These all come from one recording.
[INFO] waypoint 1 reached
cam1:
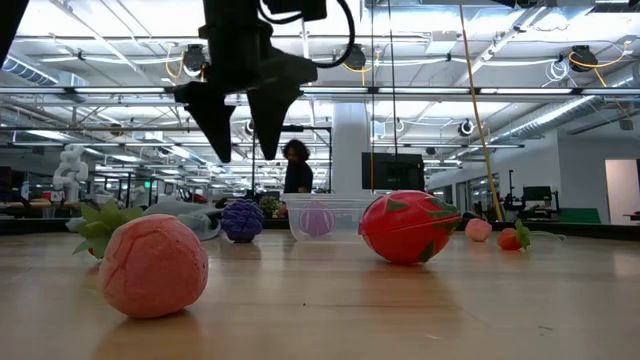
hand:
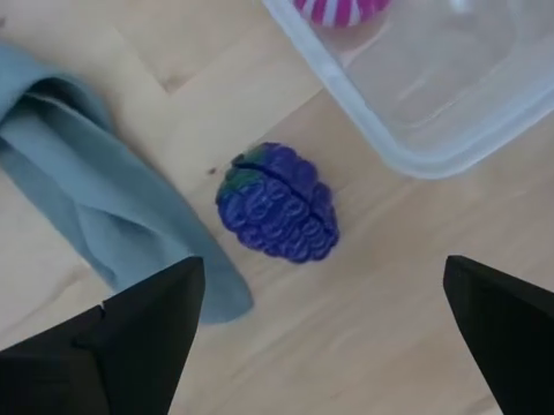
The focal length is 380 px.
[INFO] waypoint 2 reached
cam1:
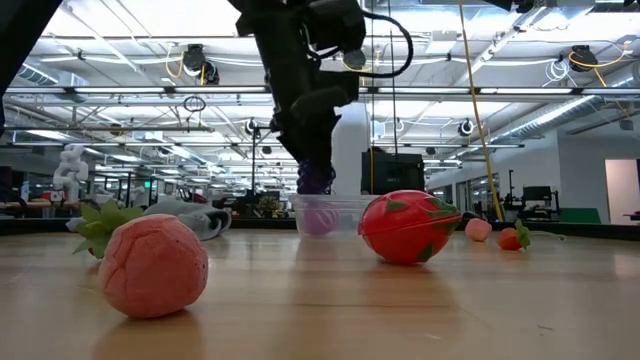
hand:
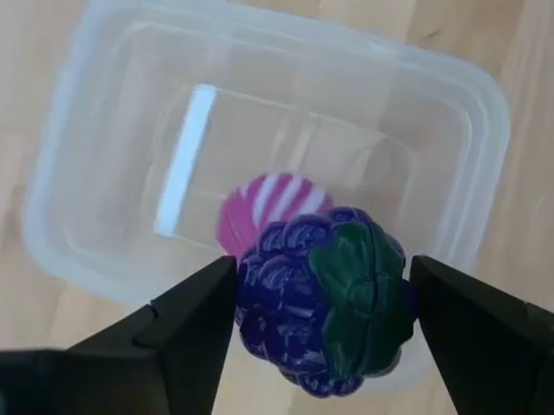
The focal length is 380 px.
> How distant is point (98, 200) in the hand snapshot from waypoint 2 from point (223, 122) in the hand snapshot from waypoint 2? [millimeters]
The estimated distance from point (98, 200) in the hand snapshot from waypoint 2 to point (223, 122) in the hand snapshot from waypoint 2 is 81 mm.
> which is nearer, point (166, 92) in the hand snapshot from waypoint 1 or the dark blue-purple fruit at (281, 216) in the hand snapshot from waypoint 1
For point (166, 92) in the hand snapshot from waypoint 1 versus the dark blue-purple fruit at (281, 216) in the hand snapshot from waypoint 1, closer to the camera is the dark blue-purple fruit at (281, 216) in the hand snapshot from waypoint 1.
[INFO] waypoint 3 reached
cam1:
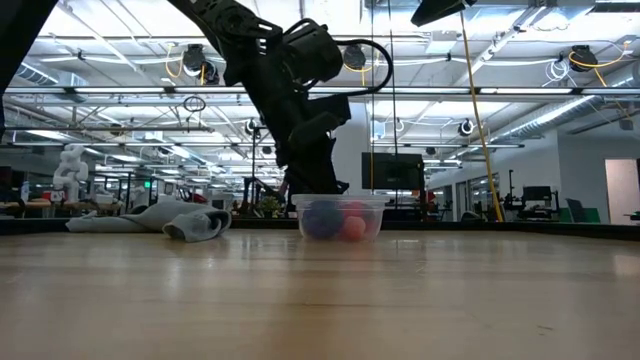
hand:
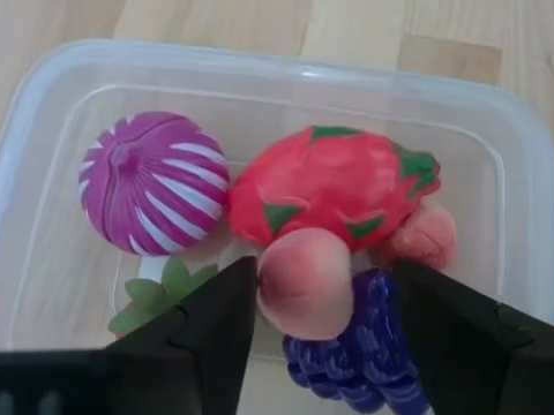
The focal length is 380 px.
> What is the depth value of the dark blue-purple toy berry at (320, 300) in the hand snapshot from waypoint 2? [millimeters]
The dark blue-purple toy berry at (320, 300) in the hand snapshot from waypoint 2 lies at roughly 89 mm from the camera.
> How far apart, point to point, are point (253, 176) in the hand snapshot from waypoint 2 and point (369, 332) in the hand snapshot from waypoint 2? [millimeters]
In the real scene, point (253, 176) in the hand snapshot from waypoint 2 and point (369, 332) in the hand snapshot from waypoint 2 are separated by 118 mm, point to point.
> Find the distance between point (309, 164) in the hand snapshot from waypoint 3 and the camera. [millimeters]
Looking through the camera, point (309, 164) in the hand snapshot from waypoint 3 is about 119 mm away.
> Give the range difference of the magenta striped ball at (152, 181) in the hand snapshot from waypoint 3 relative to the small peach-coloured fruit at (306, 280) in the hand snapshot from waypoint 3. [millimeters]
The magenta striped ball at (152, 181) in the hand snapshot from waypoint 3 is more remote from the camera than the small peach-coloured fruit at (306, 280) in the hand snapshot from waypoint 3 by 22 mm.
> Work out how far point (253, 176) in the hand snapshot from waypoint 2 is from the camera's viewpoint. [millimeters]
The distance from the camera to point (253, 176) in the hand snapshot from waypoint 2 is 193 mm.
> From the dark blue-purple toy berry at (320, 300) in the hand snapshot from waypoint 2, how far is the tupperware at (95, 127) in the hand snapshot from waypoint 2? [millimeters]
The estimated distance from the tupperware at (95, 127) in the hand snapshot from waypoint 2 to the dark blue-purple toy berry at (320, 300) in the hand snapshot from waypoint 2 is 176 mm.
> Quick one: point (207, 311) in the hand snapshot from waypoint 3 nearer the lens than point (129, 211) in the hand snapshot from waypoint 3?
Yes.
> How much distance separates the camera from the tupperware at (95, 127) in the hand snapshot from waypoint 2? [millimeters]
The z-distance from the camera to the tupperware at (95, 127) in the hand snapshot from waypoint 2 is 209 mm.
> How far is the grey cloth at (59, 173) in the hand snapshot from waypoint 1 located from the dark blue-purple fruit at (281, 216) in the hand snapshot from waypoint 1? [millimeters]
As the crow flies, the grey cloth at (59, 173) in the hand snapshot from waypoint 1 to the dark blue-purple fruit at (281, 216) in the hand snapshot from waypoint 1 is 112 mm.
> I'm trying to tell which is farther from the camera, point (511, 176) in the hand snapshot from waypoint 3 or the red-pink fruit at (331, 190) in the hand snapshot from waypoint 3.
Depth comparison of point (511, 176) in the hand snapshot from waypoint 3 and the red-pink fruit at (331, 190) in the hand snapshot from waypoint 3: the farther is point (511, 176) in the hand snapshot from waypoint 3.
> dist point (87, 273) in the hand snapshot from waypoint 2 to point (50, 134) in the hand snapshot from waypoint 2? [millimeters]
The actual distance between point (87, 273) in the hand snapshot from waypoint 2 and point (50, 134) in the hand snapshot from waypoint 2 is close to 81 mm.
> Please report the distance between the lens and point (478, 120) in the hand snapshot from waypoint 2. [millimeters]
The distance from the camera to point (478, 120) in the hand snapshot from waypoint 2 is 173 mm.
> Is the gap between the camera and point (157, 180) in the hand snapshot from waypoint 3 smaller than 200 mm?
Yes.
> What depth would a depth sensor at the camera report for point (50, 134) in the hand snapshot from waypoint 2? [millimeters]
The estimated depth of point (50, 134) in the hand snapshot from waypoint 2 from the camera is 215 mm.
